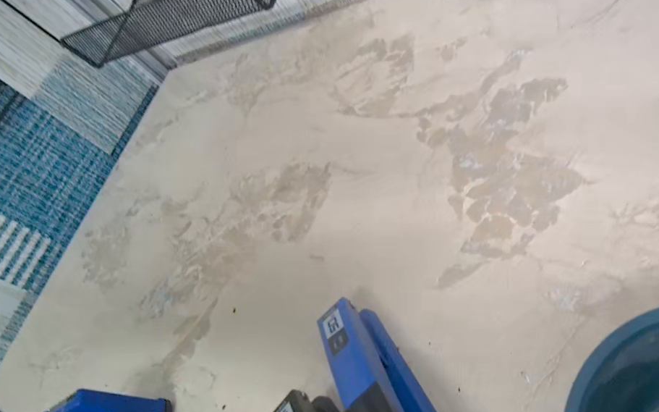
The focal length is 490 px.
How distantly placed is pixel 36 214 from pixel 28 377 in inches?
9.52

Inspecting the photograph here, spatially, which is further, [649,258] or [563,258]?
[563,258]

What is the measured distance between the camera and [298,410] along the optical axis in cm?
29.2

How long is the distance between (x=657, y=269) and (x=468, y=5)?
318mm

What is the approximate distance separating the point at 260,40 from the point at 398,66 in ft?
0.933

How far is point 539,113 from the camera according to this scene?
341 millimetres

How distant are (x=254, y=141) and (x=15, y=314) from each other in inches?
16.04

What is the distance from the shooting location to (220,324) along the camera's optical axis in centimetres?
44.5

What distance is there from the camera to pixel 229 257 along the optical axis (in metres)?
0.489

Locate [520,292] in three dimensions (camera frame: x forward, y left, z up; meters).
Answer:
(0.277, -0.116, -0.049)

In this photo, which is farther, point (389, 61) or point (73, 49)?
point (73, 49)

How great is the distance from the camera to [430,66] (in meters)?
0.451

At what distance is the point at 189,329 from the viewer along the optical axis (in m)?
0.470

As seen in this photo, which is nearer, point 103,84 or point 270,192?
point 270,192

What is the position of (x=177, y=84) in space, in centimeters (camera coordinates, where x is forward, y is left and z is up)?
(80.5, 20.1, 15.8)

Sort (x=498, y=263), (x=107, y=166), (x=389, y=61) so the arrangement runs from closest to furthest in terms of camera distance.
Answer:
1. (x=498, y=263)
2. (x=389, y=61)
3. (x=107, y=166)

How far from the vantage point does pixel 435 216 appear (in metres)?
0.354

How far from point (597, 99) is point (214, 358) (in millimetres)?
351

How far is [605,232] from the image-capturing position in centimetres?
26.0

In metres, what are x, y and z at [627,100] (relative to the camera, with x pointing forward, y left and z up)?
(0.297, -0.199, 0.068)

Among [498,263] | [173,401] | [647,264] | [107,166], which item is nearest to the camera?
[647,264]

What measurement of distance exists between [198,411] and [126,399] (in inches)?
1.99

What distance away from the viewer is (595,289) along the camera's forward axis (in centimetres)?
24.7
